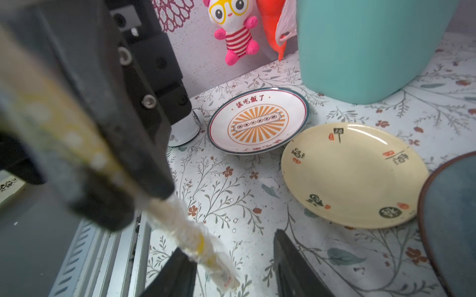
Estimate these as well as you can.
To bring the tool in line with the white patterned plate located at (260, 120), nudge it right.
To center on the cream plate located at (356, 174), the arm must translate right.
In the pointing direction, the distance still to close between the jaws and the white patterned plate located at (260, 120) is 270 millimeters.
The fingertips would come level with the cream plate located at (356, 174) after a forward move of 112 millimeters.
